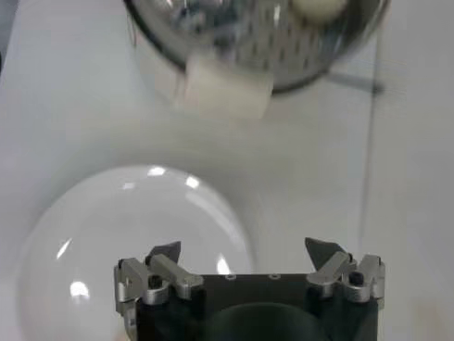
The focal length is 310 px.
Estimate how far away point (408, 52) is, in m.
0.499
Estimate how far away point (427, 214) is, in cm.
40.9
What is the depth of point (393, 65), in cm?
53.3
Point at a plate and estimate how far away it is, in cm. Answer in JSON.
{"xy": [100, 241], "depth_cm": 42.2}
